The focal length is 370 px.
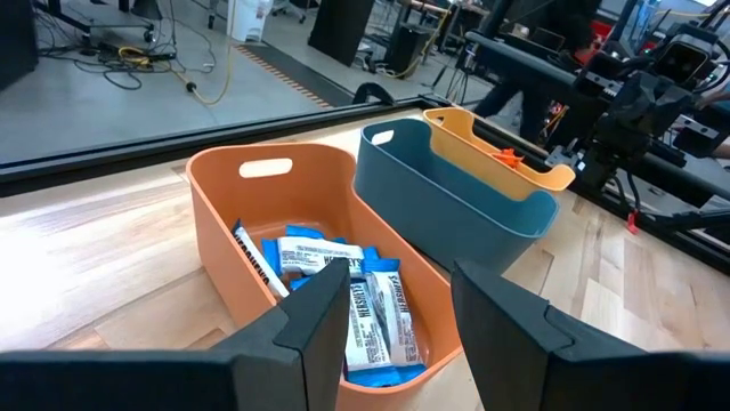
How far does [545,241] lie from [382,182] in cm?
26.0

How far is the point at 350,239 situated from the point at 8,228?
0.24 meters

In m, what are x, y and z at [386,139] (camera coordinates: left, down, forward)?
(-0.021, -0.082, 0.438)

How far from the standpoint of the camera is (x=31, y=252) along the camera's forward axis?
0.24m

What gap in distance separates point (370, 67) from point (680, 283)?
14.670ft

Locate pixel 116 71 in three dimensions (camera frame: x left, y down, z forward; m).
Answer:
(1.657, -0.907, 2.411)

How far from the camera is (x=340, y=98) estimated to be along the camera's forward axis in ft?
11.20

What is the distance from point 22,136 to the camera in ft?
5.33

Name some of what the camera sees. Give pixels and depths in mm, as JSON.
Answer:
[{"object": "orange bin", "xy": [217, 228], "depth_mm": 211}, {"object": "teal bin", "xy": [457, 211], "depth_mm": 325}]

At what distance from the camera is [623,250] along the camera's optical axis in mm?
543

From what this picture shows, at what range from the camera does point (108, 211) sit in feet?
0.94

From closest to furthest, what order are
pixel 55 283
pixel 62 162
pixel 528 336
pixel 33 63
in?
pixel 528 336 < pixel 55 283 < pixel 62 162 < pixel 33 63

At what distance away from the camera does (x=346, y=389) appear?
16.0cm

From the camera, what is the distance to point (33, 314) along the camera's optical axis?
209 millimetres

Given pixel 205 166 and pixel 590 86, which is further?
pixel 590 86

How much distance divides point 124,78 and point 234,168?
2693mm

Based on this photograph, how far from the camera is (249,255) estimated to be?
0.854ft

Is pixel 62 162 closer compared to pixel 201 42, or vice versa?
pixel 62 162
